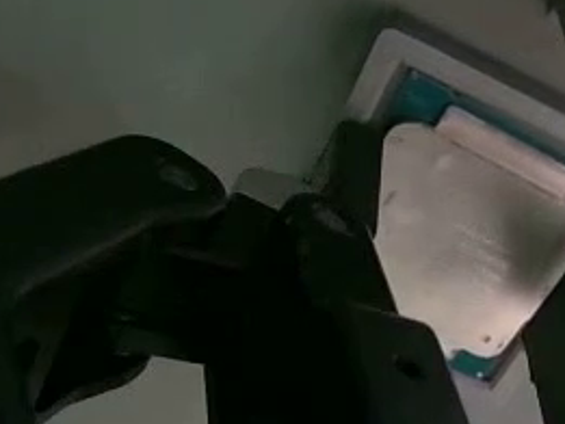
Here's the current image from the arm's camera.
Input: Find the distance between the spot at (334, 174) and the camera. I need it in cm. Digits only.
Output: 13.6
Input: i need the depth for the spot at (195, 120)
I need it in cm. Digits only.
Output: 17.5
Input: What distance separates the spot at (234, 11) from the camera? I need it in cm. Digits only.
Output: 16.3
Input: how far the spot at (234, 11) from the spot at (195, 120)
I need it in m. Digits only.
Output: 0.024
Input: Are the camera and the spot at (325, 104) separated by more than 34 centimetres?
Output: no
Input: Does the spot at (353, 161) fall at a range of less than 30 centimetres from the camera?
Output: yes
